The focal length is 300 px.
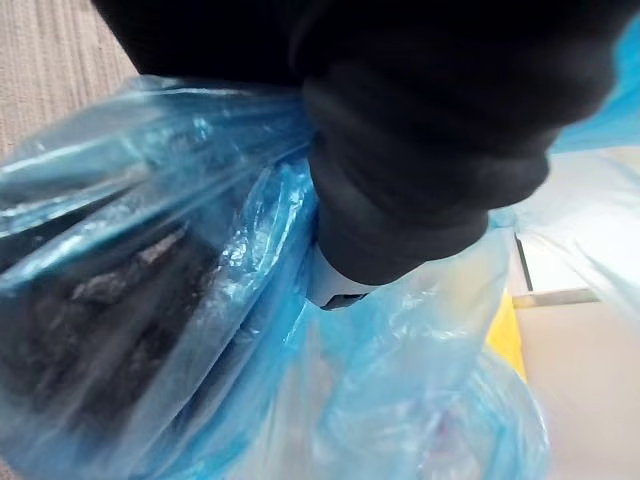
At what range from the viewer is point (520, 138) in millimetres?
48

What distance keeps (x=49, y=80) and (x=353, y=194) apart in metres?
0.758

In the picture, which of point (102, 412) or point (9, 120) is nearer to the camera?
point (102, 412)

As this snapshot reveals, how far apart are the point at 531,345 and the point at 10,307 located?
109.8cm

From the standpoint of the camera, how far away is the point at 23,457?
0.105 meters

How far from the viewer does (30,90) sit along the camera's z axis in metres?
0.520

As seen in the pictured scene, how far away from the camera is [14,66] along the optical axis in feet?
1.666

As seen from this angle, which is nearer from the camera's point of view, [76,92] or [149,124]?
[149,124]

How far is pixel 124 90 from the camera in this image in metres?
0.107

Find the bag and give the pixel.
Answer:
[201, 300]

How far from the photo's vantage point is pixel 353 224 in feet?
0.238

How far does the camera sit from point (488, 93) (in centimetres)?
4.2

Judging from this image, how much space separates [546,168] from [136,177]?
109 millimetres

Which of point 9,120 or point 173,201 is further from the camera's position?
point 9,120

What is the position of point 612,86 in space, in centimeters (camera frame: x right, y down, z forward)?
(4.2, -2.4, 4.4)

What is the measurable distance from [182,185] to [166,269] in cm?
2.8

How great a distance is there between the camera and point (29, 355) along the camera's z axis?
0.086 m

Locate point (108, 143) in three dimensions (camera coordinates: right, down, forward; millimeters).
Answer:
(-67, -33, 92)
